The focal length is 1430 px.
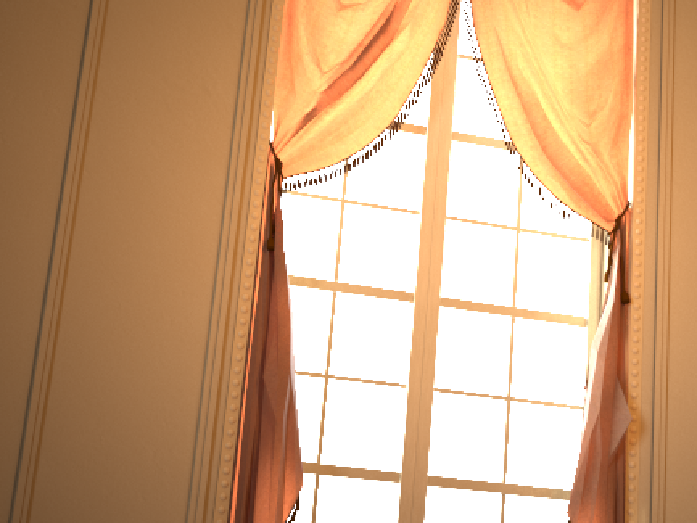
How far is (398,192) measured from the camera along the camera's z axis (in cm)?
506

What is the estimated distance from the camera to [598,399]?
15.4ft

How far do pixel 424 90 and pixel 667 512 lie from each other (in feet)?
5.64

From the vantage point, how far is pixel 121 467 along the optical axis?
14.0 ft

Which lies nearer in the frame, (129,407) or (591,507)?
(129,407)

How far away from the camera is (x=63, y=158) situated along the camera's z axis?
14.2 ft

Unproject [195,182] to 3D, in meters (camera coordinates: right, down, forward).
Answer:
(-0.48, -0.25, 4.56)

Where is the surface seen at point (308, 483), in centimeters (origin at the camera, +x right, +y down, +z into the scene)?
(-13, 73, 473)

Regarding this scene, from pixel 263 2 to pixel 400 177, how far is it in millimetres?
786

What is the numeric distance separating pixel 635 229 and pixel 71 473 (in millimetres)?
2074

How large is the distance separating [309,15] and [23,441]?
68.0 inches

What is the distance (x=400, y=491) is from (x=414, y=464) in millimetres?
104

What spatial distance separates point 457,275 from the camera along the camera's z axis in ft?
16.5

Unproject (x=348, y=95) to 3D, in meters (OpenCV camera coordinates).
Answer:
(0.00, -0.56, 4.85)

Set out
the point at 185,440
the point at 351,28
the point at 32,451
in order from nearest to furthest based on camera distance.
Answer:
the point at 32,451 < the point at 185,440 < the point at 351,28

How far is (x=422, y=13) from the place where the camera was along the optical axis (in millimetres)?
4996

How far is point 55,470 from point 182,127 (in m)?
1.14

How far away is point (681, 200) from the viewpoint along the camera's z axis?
497 centimetres

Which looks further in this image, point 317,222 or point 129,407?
point 317,222

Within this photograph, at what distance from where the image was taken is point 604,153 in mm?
5025

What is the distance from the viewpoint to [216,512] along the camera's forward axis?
4367 millimetres

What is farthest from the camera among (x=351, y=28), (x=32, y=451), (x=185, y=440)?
(x=351, y=28)

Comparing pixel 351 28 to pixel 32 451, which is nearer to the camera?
pixel 32 451
